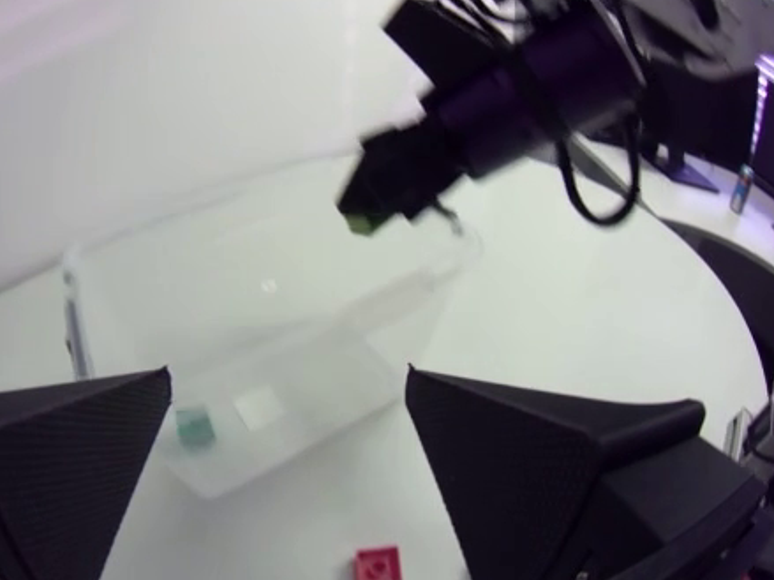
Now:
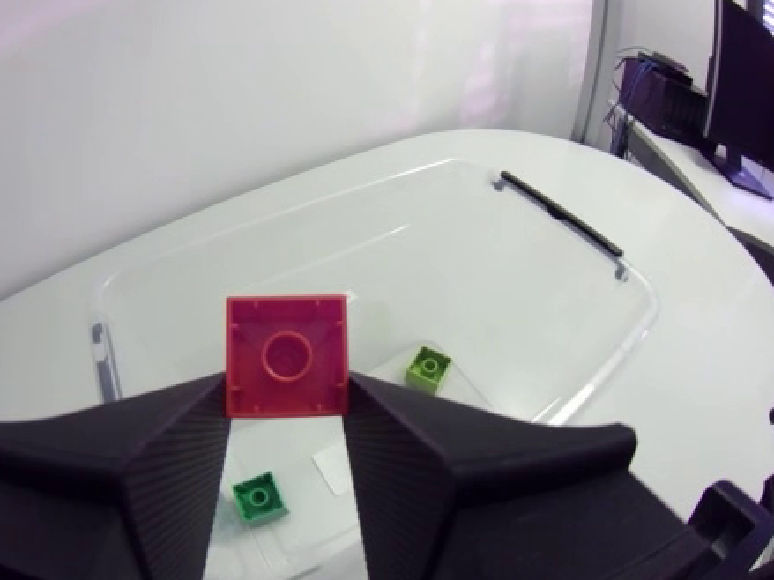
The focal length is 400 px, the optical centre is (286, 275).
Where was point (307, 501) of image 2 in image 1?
[230, 435]
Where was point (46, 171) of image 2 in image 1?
[28, 189]
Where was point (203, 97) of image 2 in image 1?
[157, 128]
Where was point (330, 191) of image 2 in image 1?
[266, 204]
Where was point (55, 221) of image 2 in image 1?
[35, 232]
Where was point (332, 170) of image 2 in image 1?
[269, 187]
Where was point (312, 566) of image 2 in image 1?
[233, 485]
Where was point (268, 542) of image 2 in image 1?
[198, 466]
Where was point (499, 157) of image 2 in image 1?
hidden
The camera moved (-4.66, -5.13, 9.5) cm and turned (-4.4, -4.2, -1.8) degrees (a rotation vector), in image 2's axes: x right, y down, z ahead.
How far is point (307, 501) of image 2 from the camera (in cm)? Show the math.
In image 1: (230, 435)
Lens distortion: too large to triangulate
Estimated depth ≈ 26.7 cm
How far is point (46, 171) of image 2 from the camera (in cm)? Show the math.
In image 1: (28, 189)
Lens distortion: too large to triangulate
Estimated depth ≈ 43.6 cm
